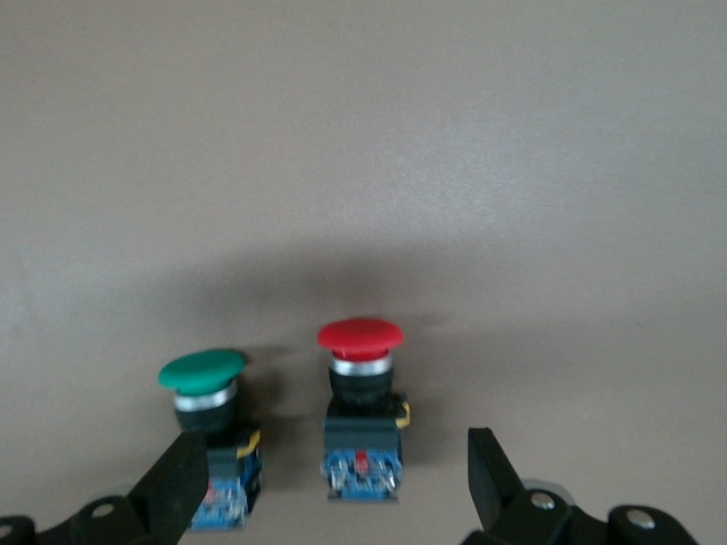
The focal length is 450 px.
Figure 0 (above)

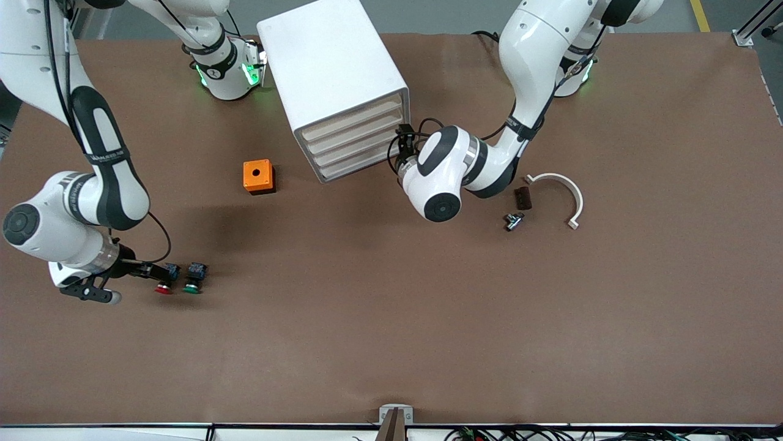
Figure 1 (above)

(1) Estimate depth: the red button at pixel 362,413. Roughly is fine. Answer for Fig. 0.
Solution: around 201 millimeters
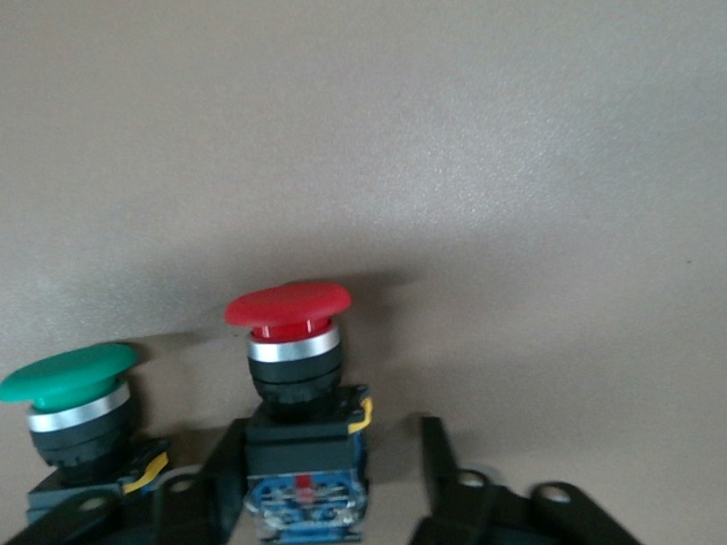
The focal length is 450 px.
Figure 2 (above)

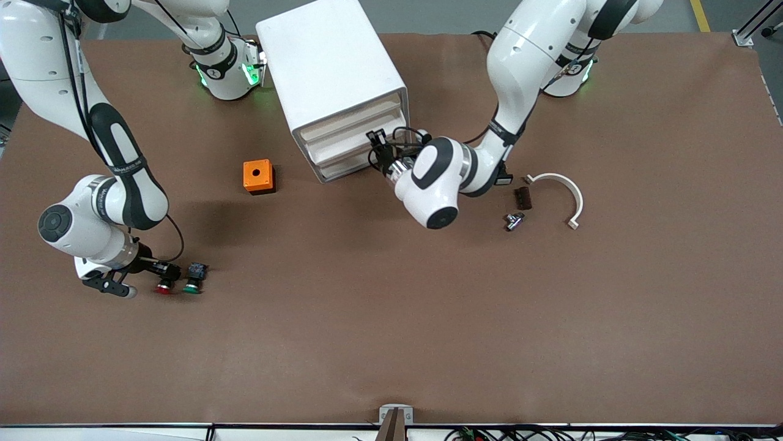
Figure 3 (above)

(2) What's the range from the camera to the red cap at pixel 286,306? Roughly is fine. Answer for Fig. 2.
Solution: around 134 millimeters
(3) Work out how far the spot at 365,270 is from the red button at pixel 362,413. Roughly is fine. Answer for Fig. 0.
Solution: around 66 millimeters
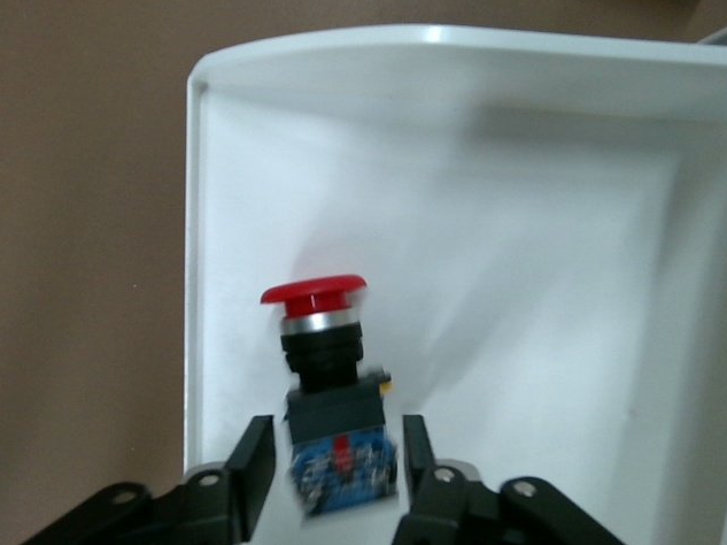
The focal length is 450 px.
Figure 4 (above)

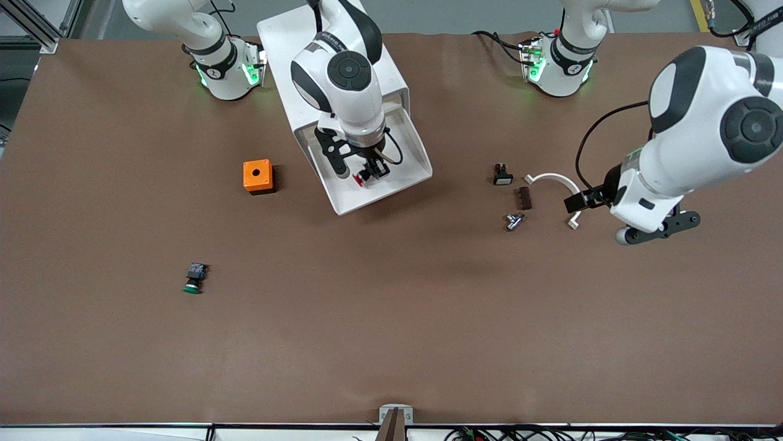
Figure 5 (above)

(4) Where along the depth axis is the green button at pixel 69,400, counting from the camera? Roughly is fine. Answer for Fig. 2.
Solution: around 141 millimeters
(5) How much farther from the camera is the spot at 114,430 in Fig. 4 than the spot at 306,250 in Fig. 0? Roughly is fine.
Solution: 138 millimeters
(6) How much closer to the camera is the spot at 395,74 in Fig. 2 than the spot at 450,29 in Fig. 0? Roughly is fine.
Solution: 56 millimeters
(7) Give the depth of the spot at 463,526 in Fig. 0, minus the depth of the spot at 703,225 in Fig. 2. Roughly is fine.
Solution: 79 millimeters
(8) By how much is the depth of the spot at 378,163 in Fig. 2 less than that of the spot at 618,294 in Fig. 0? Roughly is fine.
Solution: 59 millimeters
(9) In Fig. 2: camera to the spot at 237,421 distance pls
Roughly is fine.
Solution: around 154 millimeters
